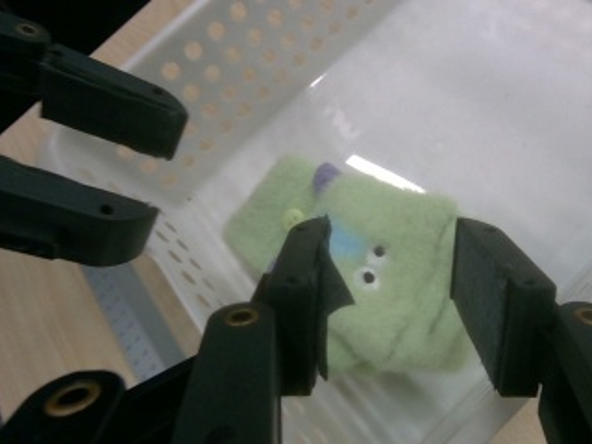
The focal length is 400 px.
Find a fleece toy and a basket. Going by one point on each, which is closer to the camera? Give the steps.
Fleece toy: at (394, 333), depth ≈ 14.4 cm
Basket: at (550, 110), depth ≈ 20.9 cm
Compare the depths: 14.4 < 20.9
Answer: fleece toy
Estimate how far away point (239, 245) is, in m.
0.191
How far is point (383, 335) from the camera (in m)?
0.145
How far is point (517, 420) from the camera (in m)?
0.163
